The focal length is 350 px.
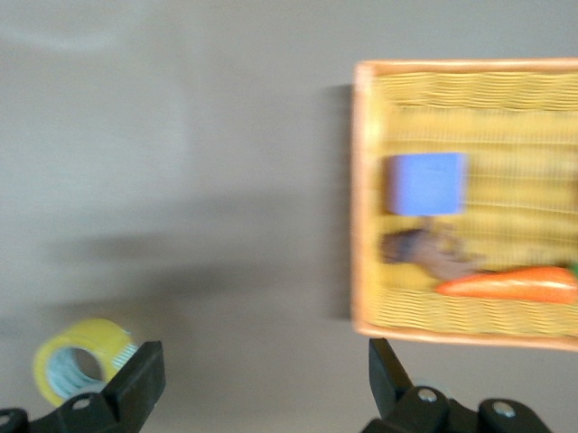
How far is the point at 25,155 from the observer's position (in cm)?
44.3

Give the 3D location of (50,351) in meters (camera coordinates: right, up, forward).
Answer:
(-0.287, -0.159, 0.412)

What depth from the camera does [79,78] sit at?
427mm

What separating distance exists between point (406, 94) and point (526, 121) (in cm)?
14.6

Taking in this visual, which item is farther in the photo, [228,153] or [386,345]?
[228,153]

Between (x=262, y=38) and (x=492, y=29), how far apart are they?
10.15 inches

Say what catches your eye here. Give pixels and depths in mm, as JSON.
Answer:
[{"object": "tape", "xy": [80, 363], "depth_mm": 462}, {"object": "orange carrot", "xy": [515, 284], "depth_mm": 392}]

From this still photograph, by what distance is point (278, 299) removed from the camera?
440mm

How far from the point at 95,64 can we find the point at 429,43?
39.7 centimetres

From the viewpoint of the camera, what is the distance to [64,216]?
1.463ft

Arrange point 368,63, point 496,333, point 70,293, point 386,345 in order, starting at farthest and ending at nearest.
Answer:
point 70,293
point 496,333
point 368,63
point 386,345

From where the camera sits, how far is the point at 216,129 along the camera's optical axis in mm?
421

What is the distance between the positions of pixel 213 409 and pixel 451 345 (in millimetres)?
319

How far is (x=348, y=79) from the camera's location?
402mm

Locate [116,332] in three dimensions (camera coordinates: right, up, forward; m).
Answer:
(-0.224, -0.147, 0.445)

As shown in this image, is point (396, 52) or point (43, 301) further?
point (43, 301)

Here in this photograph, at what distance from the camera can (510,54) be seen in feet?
1.263

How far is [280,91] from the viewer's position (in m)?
0.410
